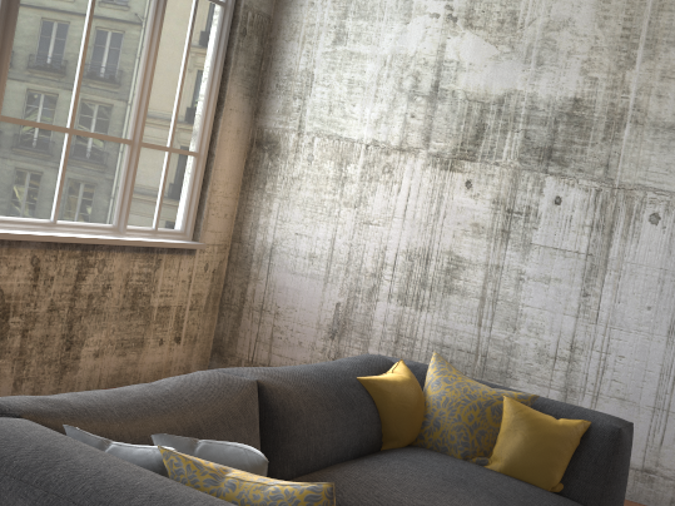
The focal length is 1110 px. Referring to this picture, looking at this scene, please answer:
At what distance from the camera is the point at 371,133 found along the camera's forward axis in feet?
24.9

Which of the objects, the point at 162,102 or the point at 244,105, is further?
the point at 244,105

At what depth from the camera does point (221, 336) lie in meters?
8.07

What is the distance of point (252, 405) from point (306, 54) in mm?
4533

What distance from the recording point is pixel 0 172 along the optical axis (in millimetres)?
5946

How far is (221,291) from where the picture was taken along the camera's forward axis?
26.5ft

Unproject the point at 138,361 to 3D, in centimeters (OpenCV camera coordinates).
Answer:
(-132, 71, 732)

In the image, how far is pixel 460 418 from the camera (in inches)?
175

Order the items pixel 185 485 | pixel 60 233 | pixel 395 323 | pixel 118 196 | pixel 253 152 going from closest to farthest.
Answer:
pixel 185 485 < pixel 60 233 < pixel 118 196 < pixel 395 323 < pixel 253 152

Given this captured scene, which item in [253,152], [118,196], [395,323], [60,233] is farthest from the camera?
[253,152]

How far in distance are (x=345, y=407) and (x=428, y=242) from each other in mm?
3289

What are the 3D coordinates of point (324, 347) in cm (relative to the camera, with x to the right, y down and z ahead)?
(-9, 65, 769)

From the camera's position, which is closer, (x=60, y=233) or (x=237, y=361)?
(x=60, y=233)

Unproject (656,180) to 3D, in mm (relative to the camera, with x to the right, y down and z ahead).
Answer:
(1924, -436, 6740)

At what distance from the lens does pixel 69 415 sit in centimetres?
296

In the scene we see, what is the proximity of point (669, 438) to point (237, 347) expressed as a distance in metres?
3.03

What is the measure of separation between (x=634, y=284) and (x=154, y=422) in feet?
14.0

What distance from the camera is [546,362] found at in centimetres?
701

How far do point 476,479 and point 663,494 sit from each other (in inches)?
120

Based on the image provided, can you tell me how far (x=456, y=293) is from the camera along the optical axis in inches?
287

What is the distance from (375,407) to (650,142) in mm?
3195

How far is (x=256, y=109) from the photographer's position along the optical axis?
7982 mm

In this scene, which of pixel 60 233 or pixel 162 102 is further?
pixel 162 102
